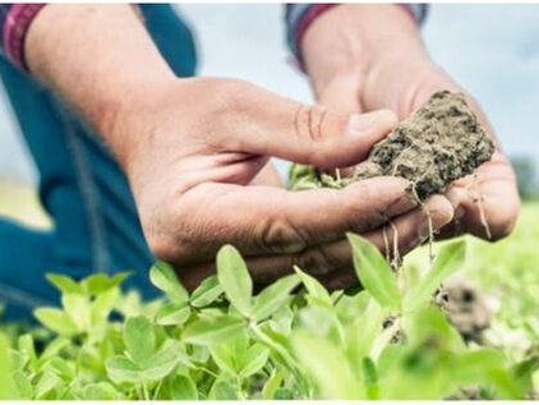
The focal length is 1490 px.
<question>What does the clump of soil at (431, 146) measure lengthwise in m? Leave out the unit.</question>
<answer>0.060</answer>
